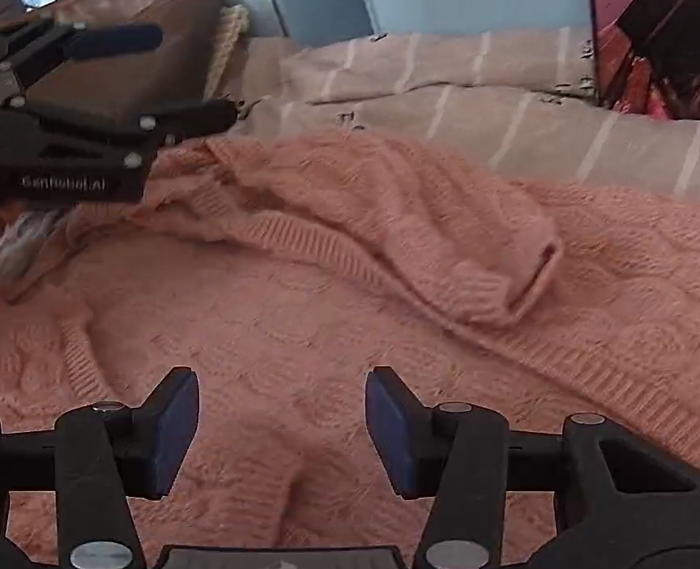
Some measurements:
1. How much distance lies between the spot at x=236, y=251 and the spot at x=127, y=157, point to point? Report lengths in centimetres. Format: JSON
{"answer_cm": 7.1}
2. Determine the distance from the spot at x=535, y=106 to the spot at x=663, y=444. Report lengths in centimetres. Format: JSON
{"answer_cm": 19.8}
3. Say how far the spot at x=561, y=306 is from the spot at x=693, y=109. Report lengths in centimetres. Format: JSON
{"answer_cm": 15.7}
4. Would you say the spot at x=535, y=106 sits under 10 cm away from the camera? Format: JSON
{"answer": false}
5. Answer this for the image: the spot at x=127, y=157 closer to the camera than the spot at x=581, y=57? Format: JSON
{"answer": true}
